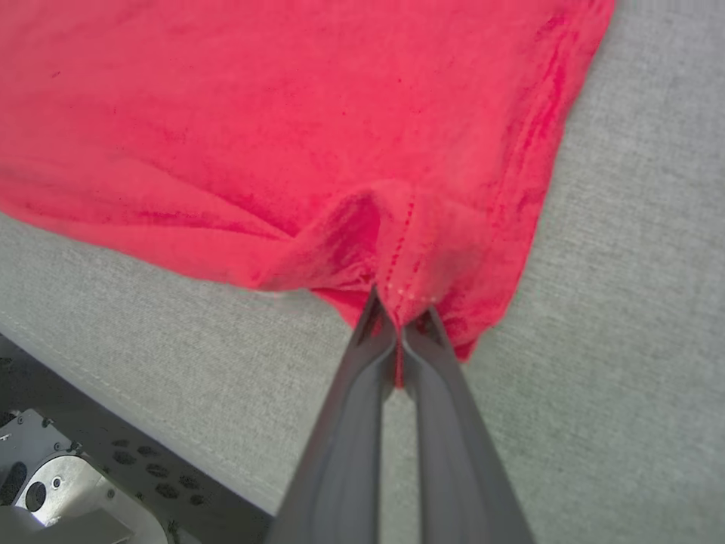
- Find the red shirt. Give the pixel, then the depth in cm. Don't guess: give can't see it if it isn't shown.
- x=251, y=112, 16.3 centimeters
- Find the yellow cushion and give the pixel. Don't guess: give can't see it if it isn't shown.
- can't see it
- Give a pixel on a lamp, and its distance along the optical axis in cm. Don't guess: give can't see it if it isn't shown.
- can't see it
